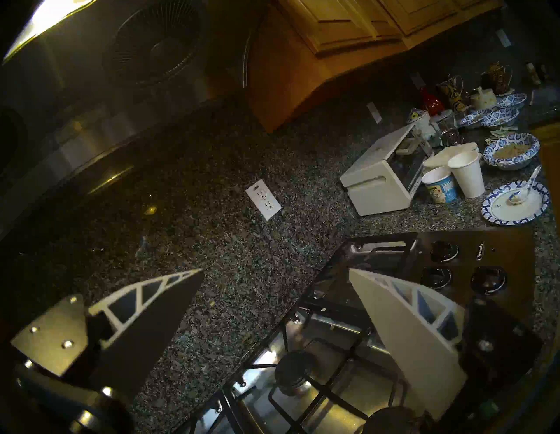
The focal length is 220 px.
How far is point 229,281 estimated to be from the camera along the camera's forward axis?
0.57 metres

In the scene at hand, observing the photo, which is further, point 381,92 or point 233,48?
point 381,92

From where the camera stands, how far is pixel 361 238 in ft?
2.16

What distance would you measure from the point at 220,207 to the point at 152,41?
0.40 metres

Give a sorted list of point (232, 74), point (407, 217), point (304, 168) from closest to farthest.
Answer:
point (232, 74), point (407, 217), point (304, 168)

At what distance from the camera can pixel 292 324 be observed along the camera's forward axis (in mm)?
532

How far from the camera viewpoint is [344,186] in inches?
31.99

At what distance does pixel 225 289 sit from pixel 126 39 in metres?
0.57

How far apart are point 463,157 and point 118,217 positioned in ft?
2.93

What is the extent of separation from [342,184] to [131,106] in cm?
71.8

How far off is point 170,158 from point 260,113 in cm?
30.8

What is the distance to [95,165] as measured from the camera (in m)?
0.41

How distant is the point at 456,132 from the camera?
2.255ft

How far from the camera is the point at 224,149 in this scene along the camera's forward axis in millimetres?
608

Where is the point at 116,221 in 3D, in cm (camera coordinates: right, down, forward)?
(-37.0, 1.5, 45.4)

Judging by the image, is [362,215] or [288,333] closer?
[288,333]

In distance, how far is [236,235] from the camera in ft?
1.95

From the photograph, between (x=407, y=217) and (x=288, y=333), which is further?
(x=407, y=217)

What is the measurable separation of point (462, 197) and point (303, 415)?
0.65 m

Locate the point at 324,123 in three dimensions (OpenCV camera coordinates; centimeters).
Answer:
(19.2, -36.3, 82.8)

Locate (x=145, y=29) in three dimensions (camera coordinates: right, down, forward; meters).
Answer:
(-0.207, -0.292, 0.266)

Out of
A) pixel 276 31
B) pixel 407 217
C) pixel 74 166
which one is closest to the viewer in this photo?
pixel 74 166

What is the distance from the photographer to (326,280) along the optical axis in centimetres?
60.3
